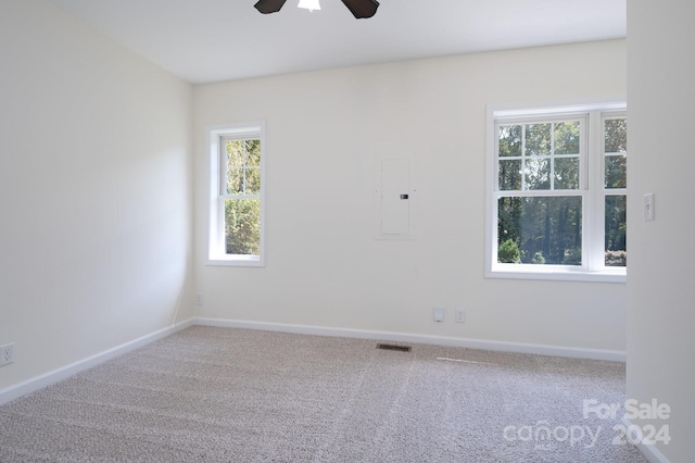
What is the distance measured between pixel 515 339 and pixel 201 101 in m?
3.97

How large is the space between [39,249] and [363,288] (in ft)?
8.19

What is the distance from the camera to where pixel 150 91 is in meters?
3.21

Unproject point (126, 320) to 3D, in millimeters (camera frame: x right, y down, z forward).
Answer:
(-1935, 775, 2998)

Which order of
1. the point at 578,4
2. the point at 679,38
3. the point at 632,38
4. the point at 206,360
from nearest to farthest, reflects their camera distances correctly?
the point at 679,38 → the point at 632,38 → the point at 578,4 → the point at 206,360

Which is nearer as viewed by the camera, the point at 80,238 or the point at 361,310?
the point at 80,238

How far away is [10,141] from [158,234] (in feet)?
4.45

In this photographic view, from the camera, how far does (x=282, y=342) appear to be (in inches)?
127

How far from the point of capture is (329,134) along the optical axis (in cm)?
340

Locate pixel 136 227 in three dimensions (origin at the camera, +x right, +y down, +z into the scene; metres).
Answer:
(-1.90, -0.03, 3.08)

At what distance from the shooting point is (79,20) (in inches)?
100

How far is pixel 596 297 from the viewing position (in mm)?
2869

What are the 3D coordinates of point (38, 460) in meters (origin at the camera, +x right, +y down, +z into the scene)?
(-1.45, 1.07, 1.60)

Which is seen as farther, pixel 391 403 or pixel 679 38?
pixel 391 403

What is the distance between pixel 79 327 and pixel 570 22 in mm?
4332

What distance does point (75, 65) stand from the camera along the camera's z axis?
252 cm

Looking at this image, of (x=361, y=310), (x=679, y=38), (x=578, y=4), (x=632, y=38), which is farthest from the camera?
(x=361, y=310)

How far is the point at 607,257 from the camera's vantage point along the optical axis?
9.80 feet

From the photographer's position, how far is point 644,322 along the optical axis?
1.67 m

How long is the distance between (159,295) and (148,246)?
506 mm

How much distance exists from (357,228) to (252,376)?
1.59 meters

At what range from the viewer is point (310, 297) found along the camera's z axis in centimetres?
349

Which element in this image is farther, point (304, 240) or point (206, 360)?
point (304, 240)
